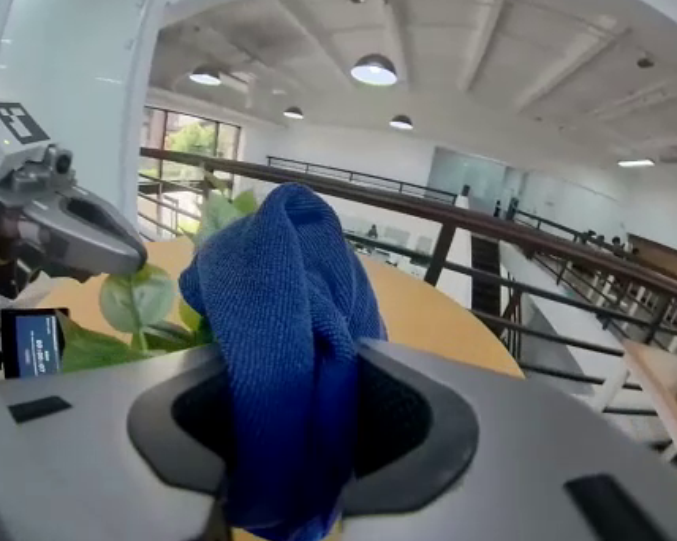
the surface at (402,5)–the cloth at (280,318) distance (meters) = 4.34
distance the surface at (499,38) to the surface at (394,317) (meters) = 4.55
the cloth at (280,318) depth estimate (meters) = 0.08
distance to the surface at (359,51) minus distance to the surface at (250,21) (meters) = 1.02
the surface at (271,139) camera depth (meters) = 5.98
